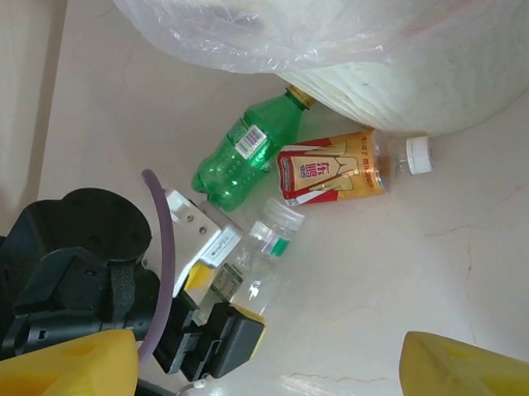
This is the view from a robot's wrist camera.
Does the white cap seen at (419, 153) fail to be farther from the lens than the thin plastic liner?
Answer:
No.
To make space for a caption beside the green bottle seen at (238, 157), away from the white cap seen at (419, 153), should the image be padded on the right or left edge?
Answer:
Left.
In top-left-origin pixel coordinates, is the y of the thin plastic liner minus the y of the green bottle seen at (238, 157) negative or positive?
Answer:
Negative.
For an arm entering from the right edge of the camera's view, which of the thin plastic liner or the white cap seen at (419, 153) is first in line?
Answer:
The white cap.
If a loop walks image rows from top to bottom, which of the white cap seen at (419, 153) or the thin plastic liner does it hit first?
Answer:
The thin plastic liner.
